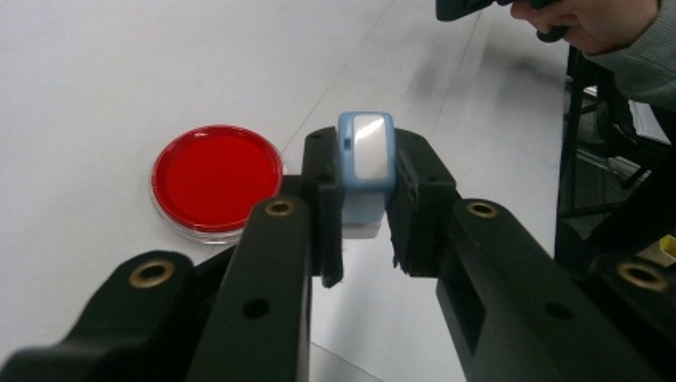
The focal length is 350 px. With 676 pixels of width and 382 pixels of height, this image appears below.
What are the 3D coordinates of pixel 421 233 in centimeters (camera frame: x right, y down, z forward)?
(2.1, 1.1, 8.8)

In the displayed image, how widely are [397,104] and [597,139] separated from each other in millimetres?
1403

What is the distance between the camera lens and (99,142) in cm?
22.0

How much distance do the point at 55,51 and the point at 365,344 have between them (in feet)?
0.977

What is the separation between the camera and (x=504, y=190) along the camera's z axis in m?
0.260

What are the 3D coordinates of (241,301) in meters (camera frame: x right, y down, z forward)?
(-0.015, 0.018, 0.055)

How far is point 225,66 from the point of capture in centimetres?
27.7

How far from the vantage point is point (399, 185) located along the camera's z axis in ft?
0.317

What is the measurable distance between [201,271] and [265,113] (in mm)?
201

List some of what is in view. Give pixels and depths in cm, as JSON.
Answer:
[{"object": "red dish", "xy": [217, 179], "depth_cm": 20.8}]

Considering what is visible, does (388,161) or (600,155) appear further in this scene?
(600,155)

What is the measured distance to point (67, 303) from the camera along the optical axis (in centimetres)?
17.0

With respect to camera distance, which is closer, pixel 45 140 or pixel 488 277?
pixel 488 277

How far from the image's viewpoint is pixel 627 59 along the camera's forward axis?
27.6 cm

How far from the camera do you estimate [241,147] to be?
22.3 centimetres

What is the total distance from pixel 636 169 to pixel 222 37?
1515 millimetres

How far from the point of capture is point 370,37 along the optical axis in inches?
13.10

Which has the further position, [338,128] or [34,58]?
[34,58]
